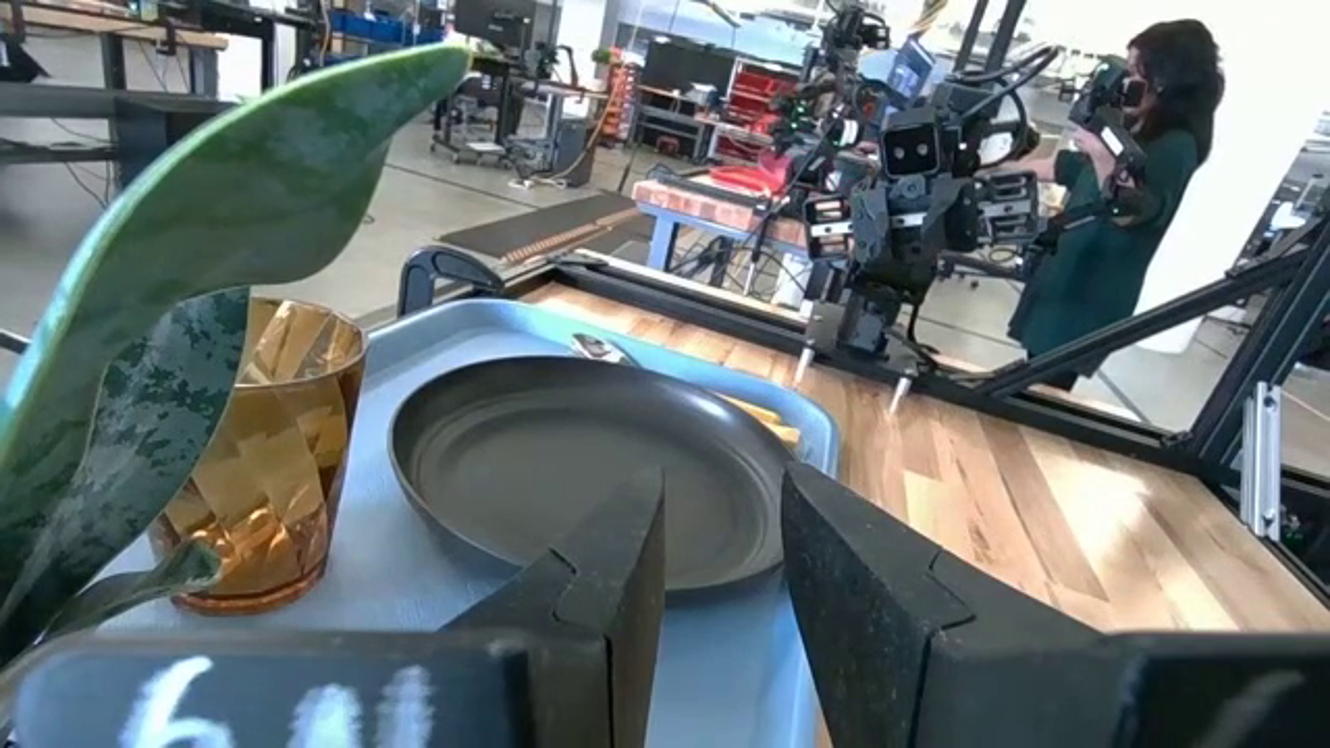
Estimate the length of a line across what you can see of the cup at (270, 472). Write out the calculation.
True size ≈ 13.1 cm
Opposite edges: (208, 613), (340, 317)
Apparent size = √((340 - 208)² + (613 - 317)²) = 324 px
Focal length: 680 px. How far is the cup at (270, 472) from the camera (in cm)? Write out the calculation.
Distance from the camera = focal length × true size / apparent size = 680 × 13.1 / 324 = 27.5 cm
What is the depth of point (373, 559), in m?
0.32
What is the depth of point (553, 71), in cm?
501.4
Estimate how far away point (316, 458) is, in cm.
27.0
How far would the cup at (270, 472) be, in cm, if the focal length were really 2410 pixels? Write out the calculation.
Distance from the camera = focal length × true size / apparent size = 2410 × 13.1 / 324 = 97.4 cm
